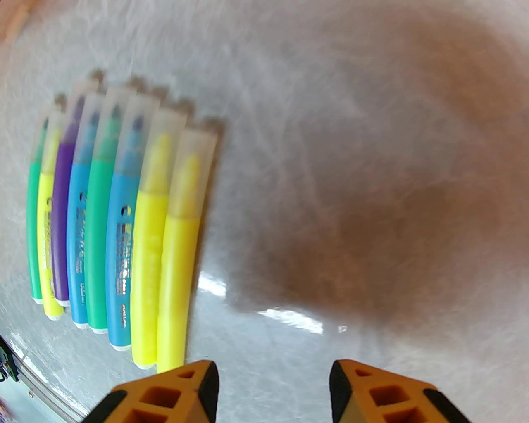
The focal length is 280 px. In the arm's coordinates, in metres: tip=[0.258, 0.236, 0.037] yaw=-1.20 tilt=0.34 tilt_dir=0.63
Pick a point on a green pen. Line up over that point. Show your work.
Green pen: pixel (101, 169)
Where the gripper would land: (279, 321)
Gap right in the picture ≈ -0.081 m
Gap up in the picture ≈ 0.072 m
Picture right, in the arm's axes = (cos(yaw), sin(yaw)) = (cos(-1.20), sin(-1.20)) = (0.362, -0.932)
Picture up, in the arm's axes = (-sin(yaw), cos(yaw)) = (0.932, 0.362)
Move = gap right × picture right + gap up × picture up = -0.081 × (0.362, -0.932) + 0.072 × (0.932, 0.362) = (0.038, 0.102) m
New position = tip + move = (0.258, 0.236) + (0.038, 0.102) = (0.296, 0.338) m
Length of the move = √(0.038² + 0.102²) = 0.109 m
Lined up already (within 0.02 m)? 0.109 ≥ 0.02, so no
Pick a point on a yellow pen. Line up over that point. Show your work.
Yellow pen: pixel (195, 150)
Where the gripper would land: (279, 321)
Gap right in the picture ≈ -0.034 m
Gap up in the picture ≈ 0.076 m
Picture right, in the arm's axes = (cos(yaw), sin(yaw)) = (cos(-1.20), sin(-1.20)) = (0.362, -0.932)
Picture up, in the arm's axes = (-sin(yaw), cos(yaw)) = (0.932, 0.362)
Move = gap right × picture right + gap up × picture up = -0.034 × (0.362, -0.932) + 0.076 × (0.932, 0.362) = (0.059, 0.059) m
New position = tip + move = (0.258, 0.236) + (0.059, 0.059) = (0.317, 0.295) m
Length of the move = √(0.059² + 0.059²) = 0.083 m
Lined up already (within 0.02 m)? 0.083 ≥ 0.02, so no
